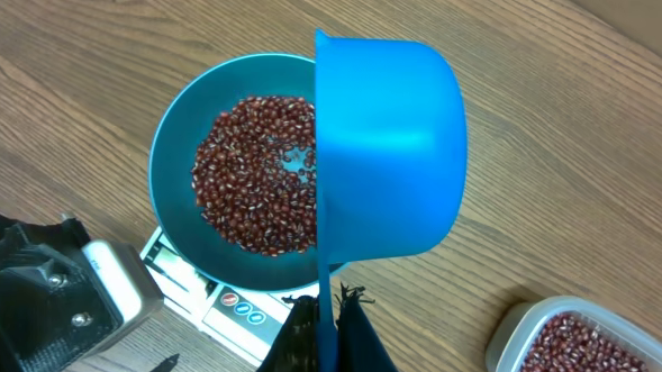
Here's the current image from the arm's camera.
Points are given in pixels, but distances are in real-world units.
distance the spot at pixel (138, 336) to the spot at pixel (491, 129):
39 cm
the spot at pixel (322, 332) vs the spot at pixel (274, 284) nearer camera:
the spot at pixel (322, 332)
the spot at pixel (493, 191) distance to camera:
36 cm
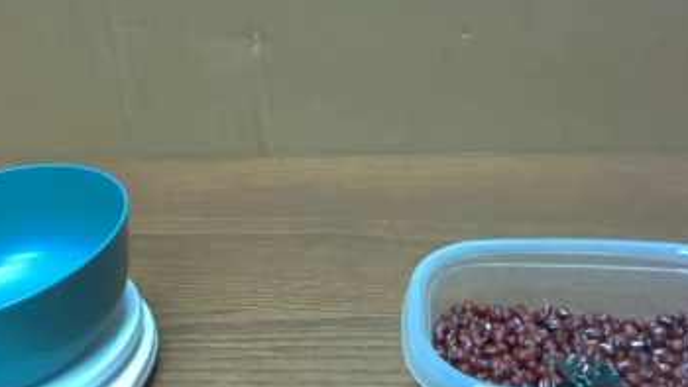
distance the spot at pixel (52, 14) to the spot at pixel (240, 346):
42 cm
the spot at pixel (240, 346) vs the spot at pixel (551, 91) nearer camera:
the spot at pixel (240, 346)
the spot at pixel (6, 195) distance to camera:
39 cm
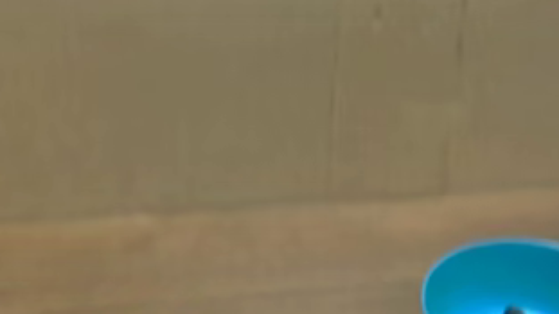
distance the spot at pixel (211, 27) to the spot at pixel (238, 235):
24 cm
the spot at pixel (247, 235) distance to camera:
67 cm
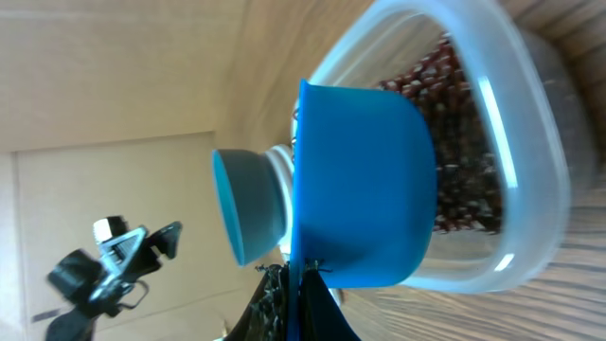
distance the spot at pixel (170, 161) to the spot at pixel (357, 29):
118 cm
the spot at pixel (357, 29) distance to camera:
13 cm
